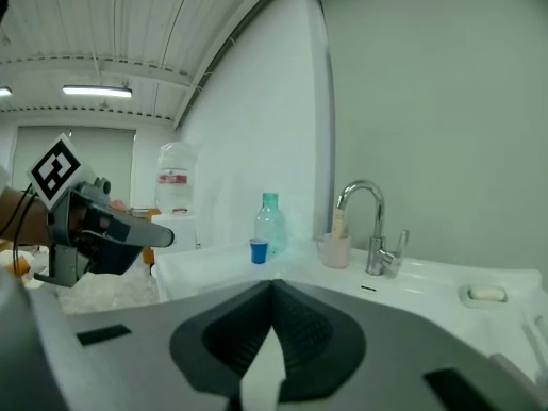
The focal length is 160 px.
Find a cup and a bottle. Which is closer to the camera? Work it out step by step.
Cup: at (333, 250), depth ≈ 45.9 cm
Bottle: at (269, 224), depth ≈ 61.9 cm
Compare the depths: 45.9 < 61.9
Closer to the camera: cup
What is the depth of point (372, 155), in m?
0.569
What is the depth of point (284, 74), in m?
0.763
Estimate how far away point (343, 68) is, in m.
0.646
